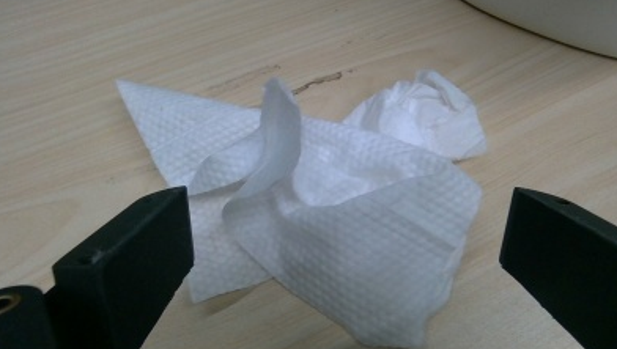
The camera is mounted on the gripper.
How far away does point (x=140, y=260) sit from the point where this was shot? roughly 71 millimeters
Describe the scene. Crumpled white paper tissues with a dimpled texture lie on a light wood-grain surface. Two black gripper fingers reach in from the left and right, and part of a pale, rounded object shows in the top right corner.
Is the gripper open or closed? Open
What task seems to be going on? Picking up used tissues
